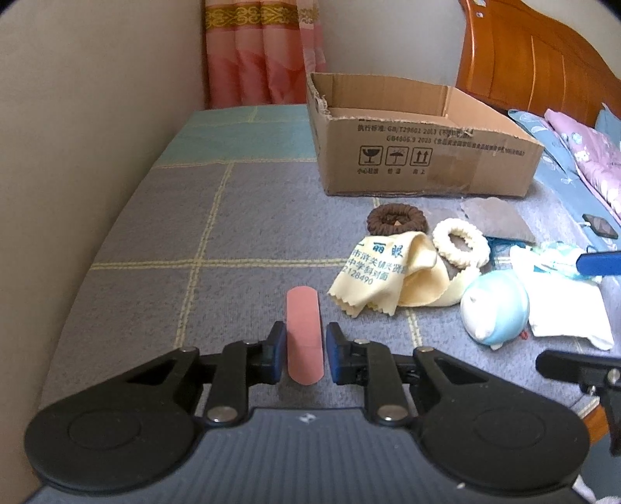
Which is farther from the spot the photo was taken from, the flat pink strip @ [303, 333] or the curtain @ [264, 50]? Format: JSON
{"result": "curtain"}
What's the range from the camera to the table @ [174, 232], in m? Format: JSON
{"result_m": 0.229}
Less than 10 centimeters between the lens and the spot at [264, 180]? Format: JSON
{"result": false}
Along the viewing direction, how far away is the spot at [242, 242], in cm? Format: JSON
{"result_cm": 22.2}
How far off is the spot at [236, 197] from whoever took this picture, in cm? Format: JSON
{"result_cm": 26.3}
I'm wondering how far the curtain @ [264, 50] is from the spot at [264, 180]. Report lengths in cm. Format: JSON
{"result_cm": 53.4}
